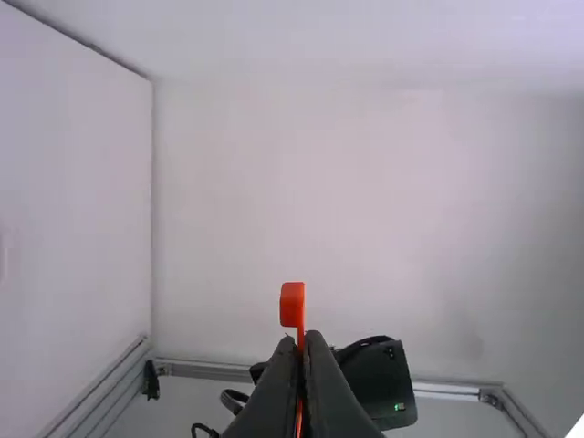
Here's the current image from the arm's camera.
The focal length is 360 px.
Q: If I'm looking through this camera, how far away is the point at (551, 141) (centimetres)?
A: 91.0
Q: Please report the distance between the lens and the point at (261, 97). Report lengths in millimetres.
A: 931
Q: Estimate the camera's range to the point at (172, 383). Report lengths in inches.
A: 38.7
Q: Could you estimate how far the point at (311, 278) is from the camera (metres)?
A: 0.990
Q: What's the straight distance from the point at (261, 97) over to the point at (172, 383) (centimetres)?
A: 81.8
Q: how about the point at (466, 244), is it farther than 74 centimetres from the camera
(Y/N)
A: Y.
